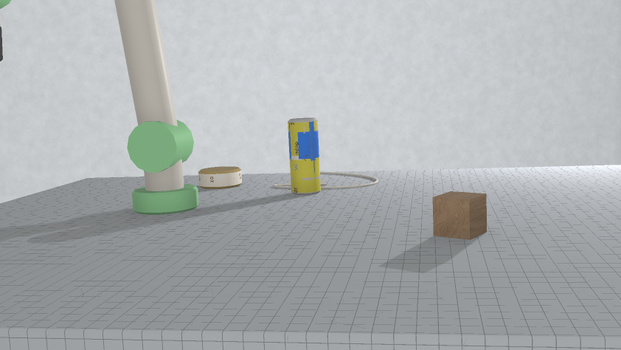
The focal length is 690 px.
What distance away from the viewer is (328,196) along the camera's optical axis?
1.21 m

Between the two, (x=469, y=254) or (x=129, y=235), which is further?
(x=129, y=235)

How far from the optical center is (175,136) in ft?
3.59

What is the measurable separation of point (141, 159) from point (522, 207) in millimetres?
589

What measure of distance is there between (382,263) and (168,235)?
334 millimetres

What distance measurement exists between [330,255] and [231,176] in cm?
59.8

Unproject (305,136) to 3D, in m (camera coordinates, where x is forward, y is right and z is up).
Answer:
(1.208, -0.008, 0.067)

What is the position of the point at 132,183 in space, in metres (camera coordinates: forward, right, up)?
(1.492, -0.383, -0.018)

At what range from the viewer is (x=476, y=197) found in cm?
84.3

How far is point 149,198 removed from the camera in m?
1.10

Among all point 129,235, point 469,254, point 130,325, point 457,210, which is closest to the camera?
point 130,325

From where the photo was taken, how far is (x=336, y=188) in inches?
50.49

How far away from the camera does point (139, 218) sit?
107.9cm

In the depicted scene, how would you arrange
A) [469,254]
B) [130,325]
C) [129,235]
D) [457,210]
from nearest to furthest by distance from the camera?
[130,325], [469,254], [457,210], [129,235]

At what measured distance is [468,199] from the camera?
827mm

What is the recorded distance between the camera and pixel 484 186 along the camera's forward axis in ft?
4.04

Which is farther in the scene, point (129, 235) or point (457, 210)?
point (129, 235)

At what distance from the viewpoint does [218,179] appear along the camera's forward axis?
4.408ft

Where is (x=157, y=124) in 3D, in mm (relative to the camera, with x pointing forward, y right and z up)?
(1087, -240, 79)

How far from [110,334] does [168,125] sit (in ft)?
1.86

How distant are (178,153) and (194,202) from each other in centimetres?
8.6

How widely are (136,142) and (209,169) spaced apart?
297 millimetres
